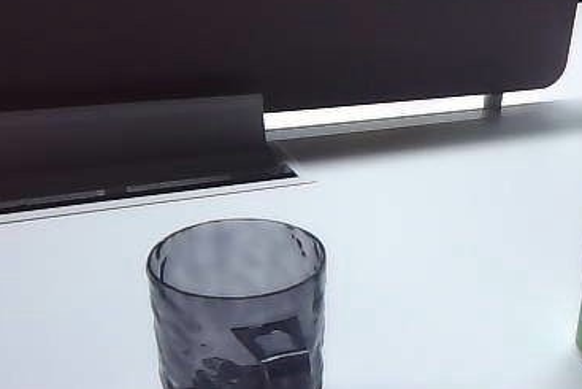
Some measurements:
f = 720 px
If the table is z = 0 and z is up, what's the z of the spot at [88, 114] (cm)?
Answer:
5.2
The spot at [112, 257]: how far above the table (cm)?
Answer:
0.0
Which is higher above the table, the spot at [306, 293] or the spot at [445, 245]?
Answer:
spot at [306, 293]
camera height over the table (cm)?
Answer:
24.3
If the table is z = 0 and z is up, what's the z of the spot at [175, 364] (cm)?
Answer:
5.7
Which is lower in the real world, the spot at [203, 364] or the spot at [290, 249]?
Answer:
spot at [203, 364]
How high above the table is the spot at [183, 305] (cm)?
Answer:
9.0
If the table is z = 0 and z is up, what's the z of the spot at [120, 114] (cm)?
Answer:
5.0
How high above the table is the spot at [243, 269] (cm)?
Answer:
7.0
